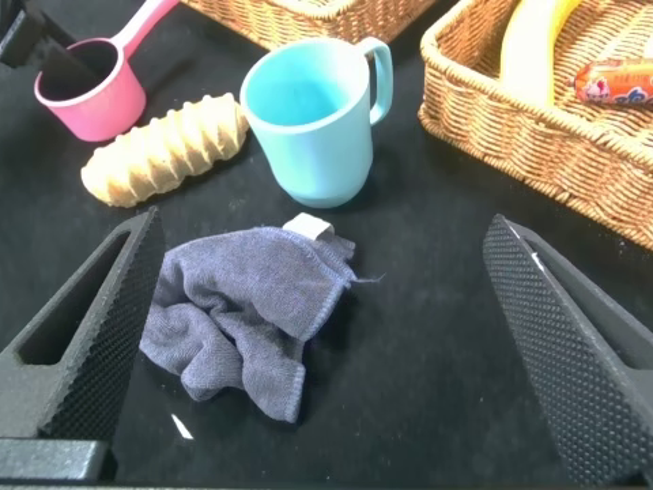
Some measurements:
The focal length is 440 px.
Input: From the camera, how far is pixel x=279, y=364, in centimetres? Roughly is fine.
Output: roughly 26 cm
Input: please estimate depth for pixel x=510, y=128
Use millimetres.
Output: roughly 287 mm
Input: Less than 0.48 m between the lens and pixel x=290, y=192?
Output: yes
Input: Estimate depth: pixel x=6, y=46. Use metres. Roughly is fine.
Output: roughly 0.34 m
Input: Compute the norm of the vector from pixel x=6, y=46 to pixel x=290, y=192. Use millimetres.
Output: roughly 270 mm
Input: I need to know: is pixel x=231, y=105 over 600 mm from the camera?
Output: no
